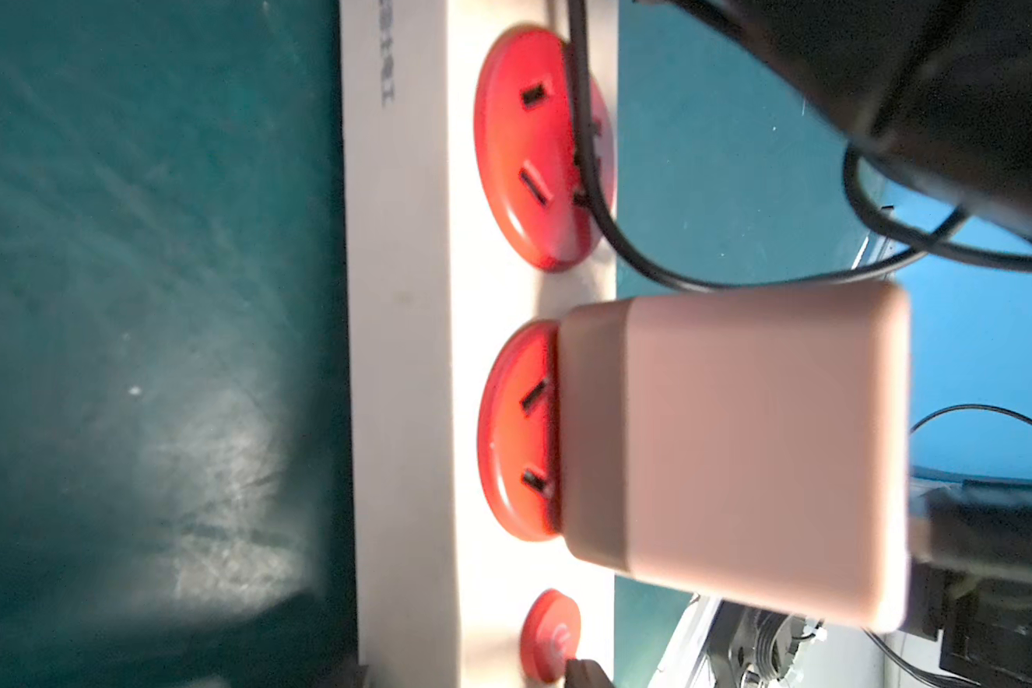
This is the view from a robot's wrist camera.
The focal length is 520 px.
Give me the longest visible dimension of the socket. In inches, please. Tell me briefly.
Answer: 1.3 inches or so.
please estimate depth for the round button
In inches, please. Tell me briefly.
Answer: 3.6 inches, roughly.
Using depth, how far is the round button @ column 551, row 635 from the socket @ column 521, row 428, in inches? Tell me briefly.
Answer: It comes to 1.4 inches.
